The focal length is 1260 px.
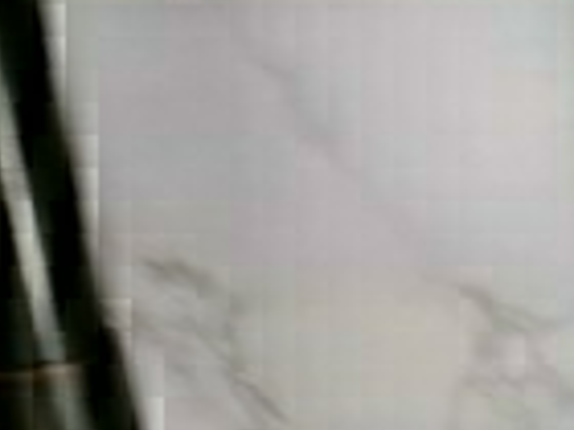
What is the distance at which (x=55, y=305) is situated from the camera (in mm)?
205

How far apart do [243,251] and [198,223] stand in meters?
0.012

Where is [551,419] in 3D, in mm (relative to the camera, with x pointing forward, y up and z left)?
(297, -48, -62)

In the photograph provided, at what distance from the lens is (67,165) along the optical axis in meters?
0.206

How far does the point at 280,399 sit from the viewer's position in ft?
0.983

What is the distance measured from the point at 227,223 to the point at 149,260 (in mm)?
20

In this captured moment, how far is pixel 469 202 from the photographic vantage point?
11.35 inches

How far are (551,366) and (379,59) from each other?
0.082m

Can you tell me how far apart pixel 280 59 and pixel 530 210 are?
66mm

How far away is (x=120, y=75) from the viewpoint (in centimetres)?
28.7

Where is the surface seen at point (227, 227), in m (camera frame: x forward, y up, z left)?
(0.292, -0.003, 0.014)

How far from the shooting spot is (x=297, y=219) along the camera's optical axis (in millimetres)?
291

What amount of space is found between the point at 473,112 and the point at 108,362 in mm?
113

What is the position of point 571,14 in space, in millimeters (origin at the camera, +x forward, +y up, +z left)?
(279, 43, -62)

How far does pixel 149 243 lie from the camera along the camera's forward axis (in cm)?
29.4

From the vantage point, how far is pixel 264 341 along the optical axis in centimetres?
29.7

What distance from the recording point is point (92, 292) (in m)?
0.210

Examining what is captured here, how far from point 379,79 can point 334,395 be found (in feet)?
0.246
